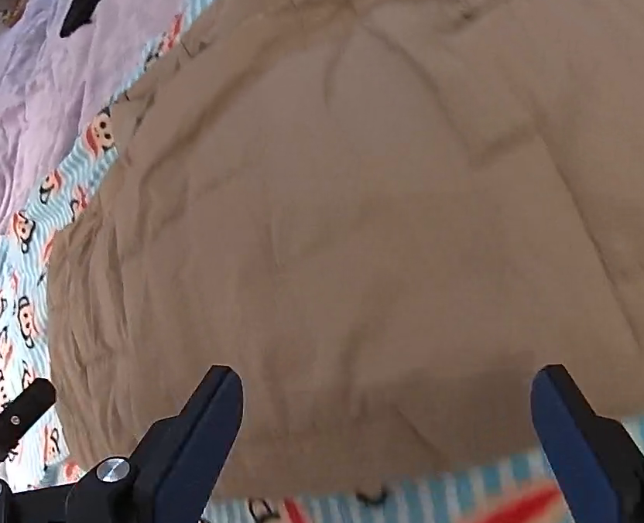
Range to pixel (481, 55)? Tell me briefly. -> I'd say 179 mm.
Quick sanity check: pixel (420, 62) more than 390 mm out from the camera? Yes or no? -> No
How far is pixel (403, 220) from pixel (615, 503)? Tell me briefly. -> Straight line: 150 mm.
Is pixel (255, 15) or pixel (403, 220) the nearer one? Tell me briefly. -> Pixel (403, 220) is in front.
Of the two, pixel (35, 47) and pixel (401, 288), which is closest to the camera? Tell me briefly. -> It's pixel (401, 288).
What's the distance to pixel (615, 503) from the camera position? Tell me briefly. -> Depth: 61 mm.
